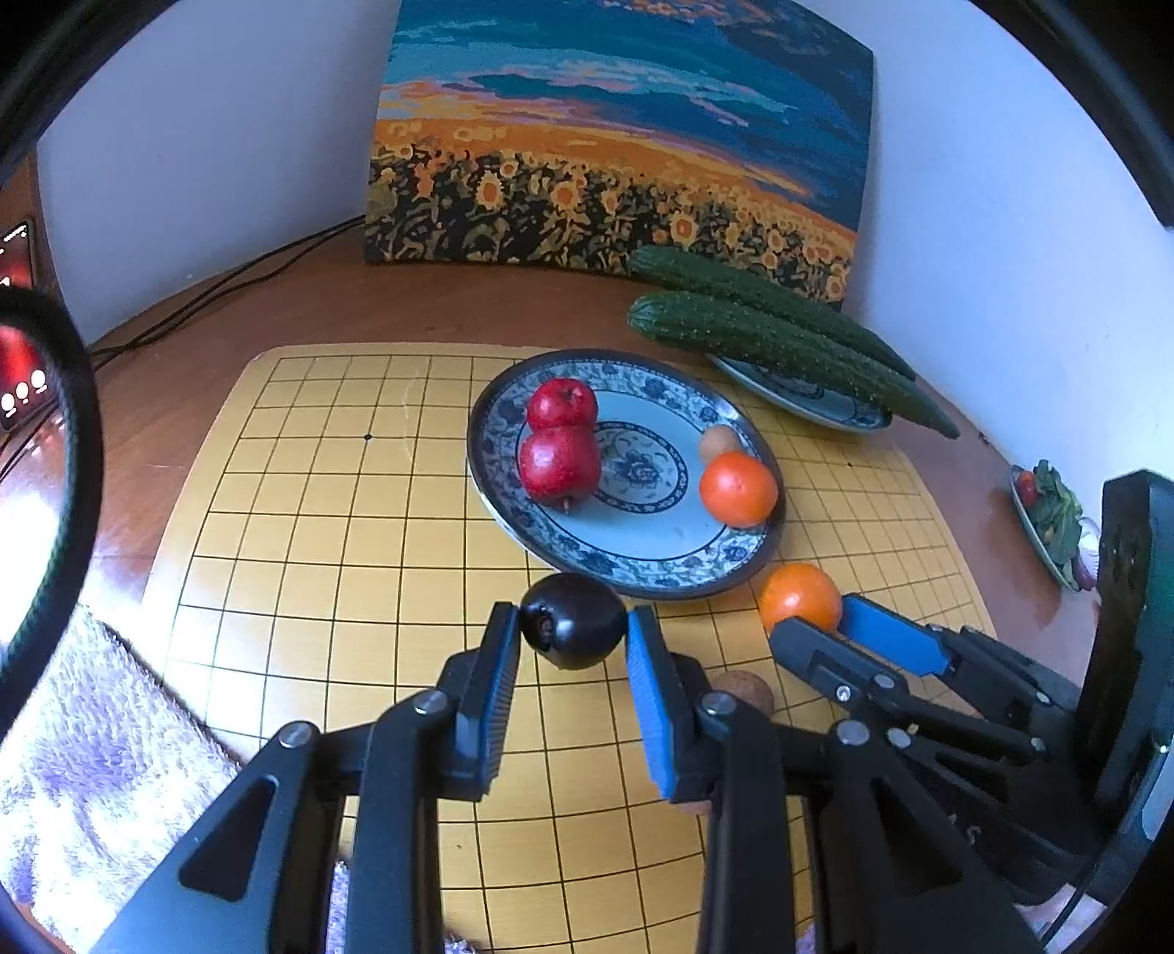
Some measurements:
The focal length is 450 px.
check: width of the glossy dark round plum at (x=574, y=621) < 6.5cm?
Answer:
Yes.
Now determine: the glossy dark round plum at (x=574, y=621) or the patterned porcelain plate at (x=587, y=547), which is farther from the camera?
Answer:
patterned porcelain plate
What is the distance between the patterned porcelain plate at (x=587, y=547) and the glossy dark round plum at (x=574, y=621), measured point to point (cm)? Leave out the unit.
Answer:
6.1
